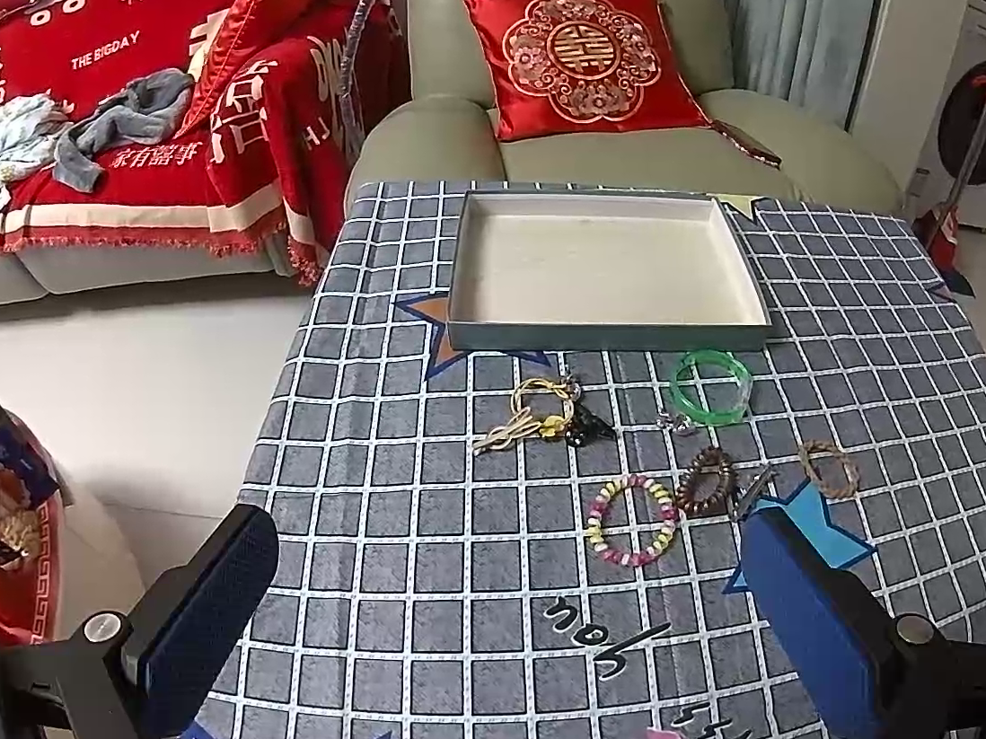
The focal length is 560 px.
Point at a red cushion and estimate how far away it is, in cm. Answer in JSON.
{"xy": [582, 57], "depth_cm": 95.5}
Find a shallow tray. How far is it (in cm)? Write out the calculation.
Location: (552, 268)
Endpoints: (453, 270), (752, 270)
Size in the image = 752 - 453 = 299 px
True size: about 30.3 cm
Depth = focal length * true size / size in the image = 560 * 30.3 / 299 = 56.7 cm
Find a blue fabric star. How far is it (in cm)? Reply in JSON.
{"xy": [806, 507], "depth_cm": 37.6}
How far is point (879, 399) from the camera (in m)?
0.439
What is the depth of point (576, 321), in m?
0.505
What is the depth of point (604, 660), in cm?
31.2
